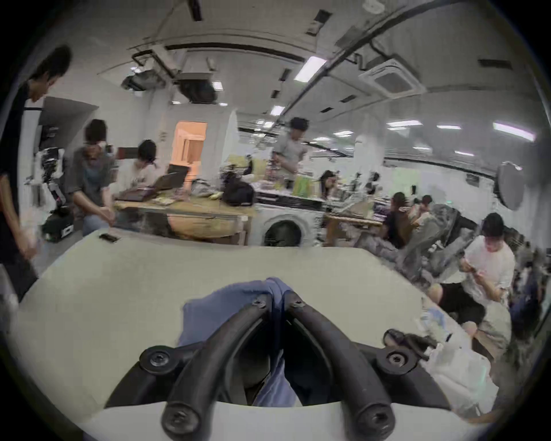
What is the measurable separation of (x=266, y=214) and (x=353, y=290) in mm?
806

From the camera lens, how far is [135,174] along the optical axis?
42.01 inches

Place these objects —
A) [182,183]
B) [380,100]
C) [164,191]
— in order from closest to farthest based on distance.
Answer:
1. [164,191]
2. [182,183]
3. [380,100]

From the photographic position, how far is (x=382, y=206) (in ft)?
5.845

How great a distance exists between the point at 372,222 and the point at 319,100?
758.8 centimetres

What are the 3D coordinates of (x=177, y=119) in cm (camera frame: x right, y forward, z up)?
(-346.3, 435.5, 359.2)

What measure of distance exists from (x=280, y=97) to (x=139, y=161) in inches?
299.26

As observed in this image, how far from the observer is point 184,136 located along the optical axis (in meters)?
4.729

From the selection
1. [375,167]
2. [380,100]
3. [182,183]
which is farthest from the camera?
[375,167]

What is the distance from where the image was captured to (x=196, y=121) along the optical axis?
15.184ft

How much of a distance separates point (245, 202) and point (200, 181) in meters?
0.403

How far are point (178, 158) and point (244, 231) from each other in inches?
212.00

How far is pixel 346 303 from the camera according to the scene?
1.921ft

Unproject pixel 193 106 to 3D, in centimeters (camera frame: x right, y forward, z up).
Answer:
(-289.0, 438.2, 403.3)

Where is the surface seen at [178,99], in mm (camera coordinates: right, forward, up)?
(-3463, 4086, 4332)

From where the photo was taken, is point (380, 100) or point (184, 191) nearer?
point (184, 191)

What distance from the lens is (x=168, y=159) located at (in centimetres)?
477.4

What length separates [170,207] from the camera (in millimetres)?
840

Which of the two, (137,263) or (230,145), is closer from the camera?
(137,263)

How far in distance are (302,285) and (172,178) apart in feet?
3.774

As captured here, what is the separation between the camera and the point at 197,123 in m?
4.701

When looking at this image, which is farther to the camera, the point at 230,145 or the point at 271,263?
the point at 230,145

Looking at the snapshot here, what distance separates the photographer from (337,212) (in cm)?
143.1
